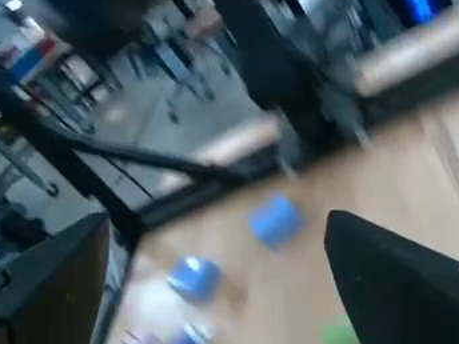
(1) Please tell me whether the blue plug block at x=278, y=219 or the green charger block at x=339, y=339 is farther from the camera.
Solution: blue plug block
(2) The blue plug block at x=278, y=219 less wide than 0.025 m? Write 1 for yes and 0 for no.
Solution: 0
